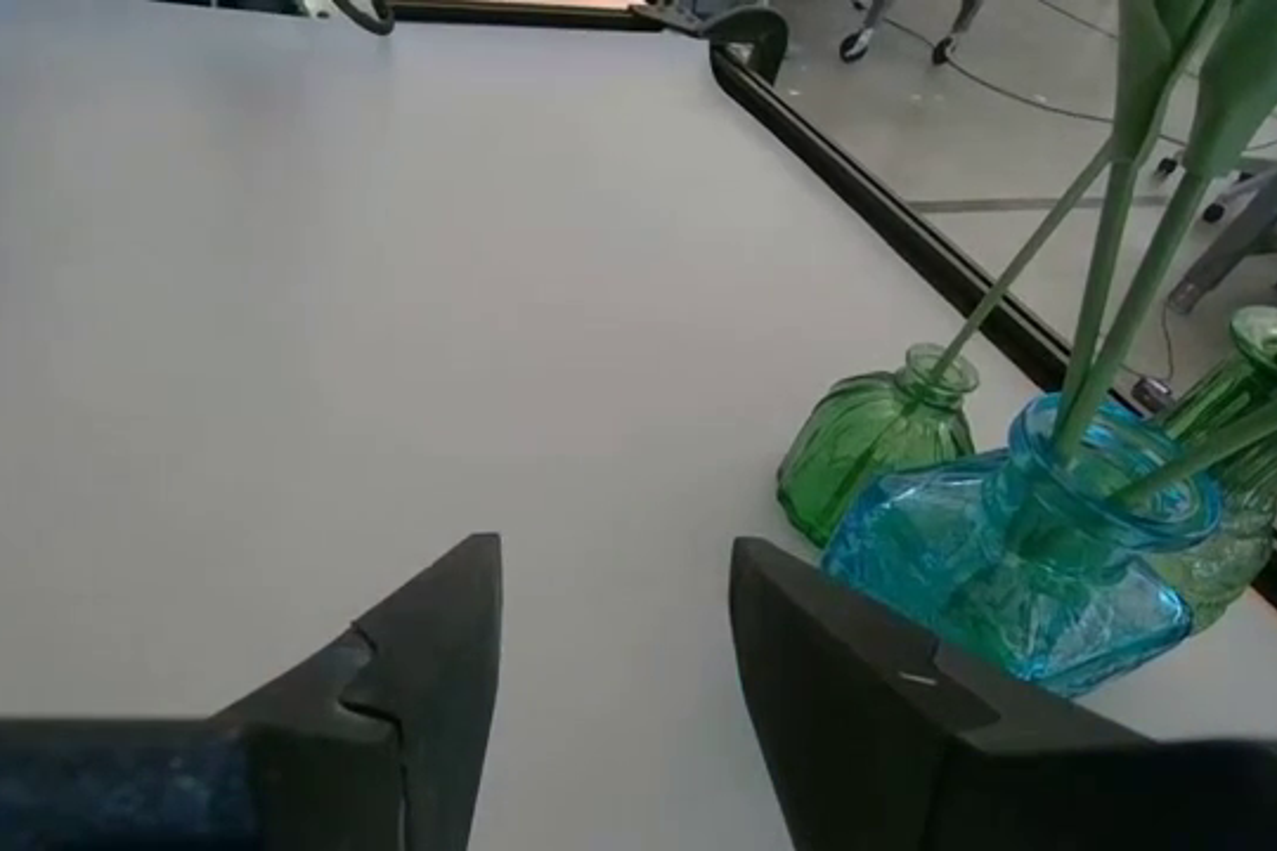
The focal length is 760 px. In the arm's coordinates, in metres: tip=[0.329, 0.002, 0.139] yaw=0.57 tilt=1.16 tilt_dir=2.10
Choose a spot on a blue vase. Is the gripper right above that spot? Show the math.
Blue vase: pixel (989, 542)
Going straight down, the gripper lands: below the picture
Offset right in the picture: about 0.105 m
Offset up in the picture: about 0.050 m
Picture right, in the arm's axes = (cos(yaw), sin(yaw)) = (cos(0.57), sin(0.57)) = (0.842, 0.540)
Picture up, in the arm's axes = (-sin(yaw), cos(yaw)) = (-0.540, 0.842)
Move = offset right * picture right + offset up * picture up = 0.105 * (0.842, 0.540) + 0.050 * (-0.540, 0.842) = (0.061, 0.099) m
Target = tip + move = (0.329, 0.002) + (0.061, 0.099) = (0.390, 0.101) m
Length of the move = sqrt(0.061^2 + 0.099^2) = 0.116 m
Lined up (within 0.02 m)? 0.116 >= 0.02, so no
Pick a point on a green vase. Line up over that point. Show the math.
Green vase: pixel (885, 426)
Going straight down, the gripper lands: below the picture
Offset right in the picture: about 0.123 m
Offset up in the picture: about 0.136 m
Picture right, in the arm's axes = (cos(yaw), sin(yaw)) = (cos(0.57), sin(0.57)) = (0.842, 0.540)
Picture up, in the arm's axes = (-sin(yaw), cos(yaw)) = (-0.540, 0.842)
Move = offset right * picture right + offset up * picture up = 0.123 * (0.842, 0.540) + 0.136 * (-0.540, 0.842) = (0.030, 0.181) m
Target = tip + move = (0.329, 0.002) + (0.030, 0.181) = (0.359, 0.183) m
Length of the move = sqrt(0.030^2 + 0.181^2) = 0.183 m
Lined up already (within 0.02 m)? 0.183 >= 0.02, so no
